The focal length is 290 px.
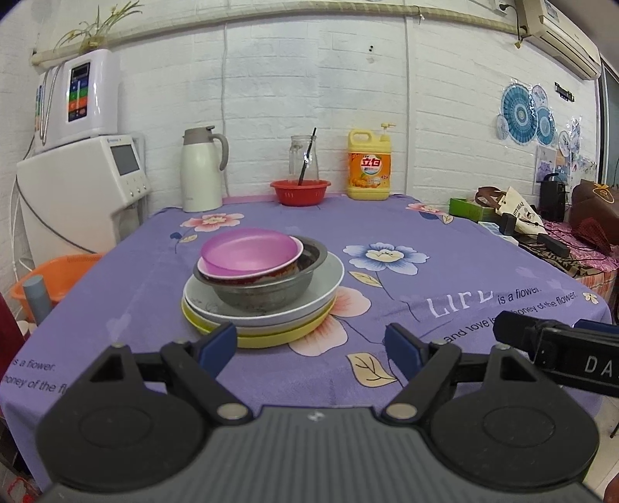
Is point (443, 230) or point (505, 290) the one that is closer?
point (505, 290)

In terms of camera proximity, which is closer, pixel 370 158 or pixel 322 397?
pixel 322 397

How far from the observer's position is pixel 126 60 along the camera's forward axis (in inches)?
26.25

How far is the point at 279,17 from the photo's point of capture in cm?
74.0

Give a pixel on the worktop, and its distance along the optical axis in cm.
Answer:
(426, 232), 60.1 cm

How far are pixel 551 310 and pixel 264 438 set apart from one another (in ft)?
1.36

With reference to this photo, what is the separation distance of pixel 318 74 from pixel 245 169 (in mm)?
421

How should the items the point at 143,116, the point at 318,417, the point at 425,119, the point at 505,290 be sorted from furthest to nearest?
the point at 425,119 → the point at 143,116 → the point at 505,290 → the point at 318,417

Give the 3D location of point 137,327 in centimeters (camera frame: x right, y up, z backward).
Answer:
(-21.0, -8.2, -27.9)

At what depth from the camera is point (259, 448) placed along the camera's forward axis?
48 mm

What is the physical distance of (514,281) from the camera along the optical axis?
1.237 ft

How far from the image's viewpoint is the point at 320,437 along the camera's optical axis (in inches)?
2.04

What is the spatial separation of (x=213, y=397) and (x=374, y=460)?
0.04 meters

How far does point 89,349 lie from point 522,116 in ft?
5.64

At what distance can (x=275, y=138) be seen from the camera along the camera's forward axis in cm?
91.4

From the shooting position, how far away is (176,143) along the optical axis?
840 millimetres

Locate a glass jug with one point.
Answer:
(300, 155)

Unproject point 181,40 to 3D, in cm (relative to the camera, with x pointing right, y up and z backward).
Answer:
(-47.6, 74.6, -69.9)

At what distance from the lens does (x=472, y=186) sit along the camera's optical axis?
3.731 ft
